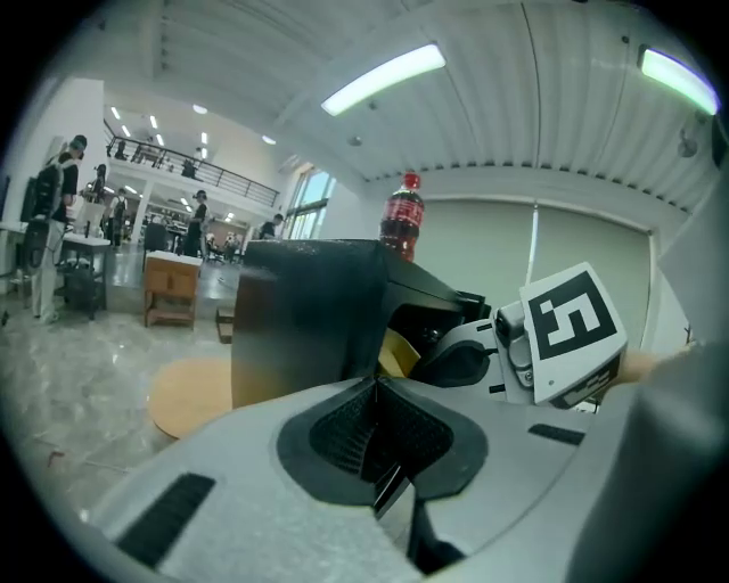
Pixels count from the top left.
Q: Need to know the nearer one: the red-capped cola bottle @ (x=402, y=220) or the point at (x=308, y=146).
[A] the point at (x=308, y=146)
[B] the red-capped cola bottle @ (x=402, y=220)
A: [B]
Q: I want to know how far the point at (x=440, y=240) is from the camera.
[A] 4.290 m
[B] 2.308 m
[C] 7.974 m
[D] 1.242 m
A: [B]
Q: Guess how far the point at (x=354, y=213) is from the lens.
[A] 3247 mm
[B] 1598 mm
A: [A]
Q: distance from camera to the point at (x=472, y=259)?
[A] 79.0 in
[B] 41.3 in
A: [A]
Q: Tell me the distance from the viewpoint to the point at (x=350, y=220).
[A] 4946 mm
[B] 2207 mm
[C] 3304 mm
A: [C]
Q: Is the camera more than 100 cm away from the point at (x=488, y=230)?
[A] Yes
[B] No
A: [A]
